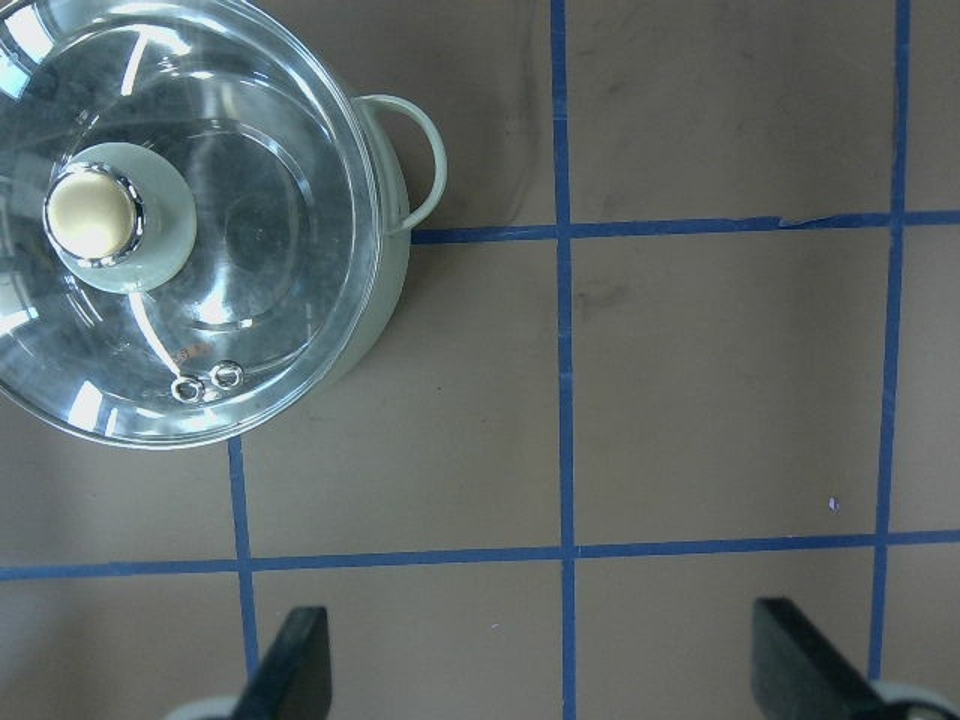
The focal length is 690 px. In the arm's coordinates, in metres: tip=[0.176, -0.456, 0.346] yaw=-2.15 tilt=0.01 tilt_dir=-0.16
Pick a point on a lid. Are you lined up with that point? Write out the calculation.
Lid: at (227, 255)
Where the gripper would land: (503, 398)
Offset right in the picture ~ -0.151 m
Offset up in the picture ~ 0.097 m
Picture right, in the arm's axes = (cos(yaw), sin(yaw)) = (cos(-2.15), sin(-2.15)) = (-0.547, -0.837)
Picture up, in the arm's axes = (-sin(yaw), cos(yaw)) = (0.837, -0.547)
Move = offset right * picture right + offset up * picture up = -0.151 * (-0.547, -0.837) + 0.097 * (0.837, -0.547) = (0.164, 0.073) m
New position = tip + move = (0.176, -0.456) + (0.164, 0.073) = (0.340, -0.383) m
Length of the move = sqrt(0.164**2 + 0.073**2) = 0.180 m
Lined up (within 0.02 m)? 0.180 >= 0.02, so no
